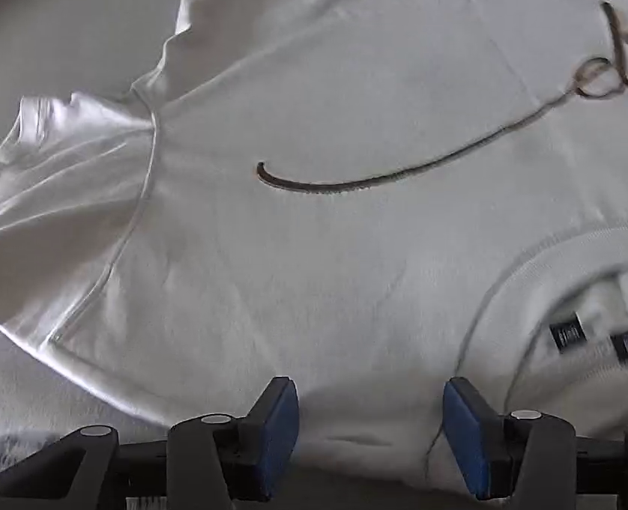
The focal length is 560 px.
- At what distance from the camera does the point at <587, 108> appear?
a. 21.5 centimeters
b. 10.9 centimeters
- a
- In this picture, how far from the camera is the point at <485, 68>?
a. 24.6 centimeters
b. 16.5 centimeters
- a
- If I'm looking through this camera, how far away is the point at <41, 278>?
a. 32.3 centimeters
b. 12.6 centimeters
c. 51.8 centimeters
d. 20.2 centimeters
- d
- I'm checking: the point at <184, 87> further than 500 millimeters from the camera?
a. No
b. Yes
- a
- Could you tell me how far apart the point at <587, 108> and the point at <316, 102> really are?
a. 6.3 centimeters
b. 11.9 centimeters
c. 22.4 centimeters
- b
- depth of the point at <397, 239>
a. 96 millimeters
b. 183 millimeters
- b
